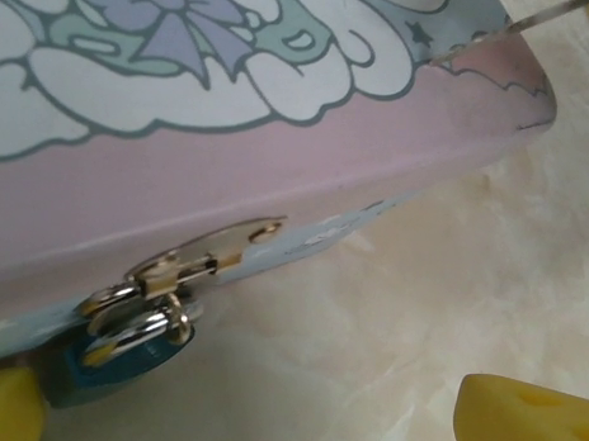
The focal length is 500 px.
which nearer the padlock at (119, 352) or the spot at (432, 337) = padlock at (119, 352)
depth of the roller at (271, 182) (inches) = Can't see any roller.
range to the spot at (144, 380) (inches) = 4.3
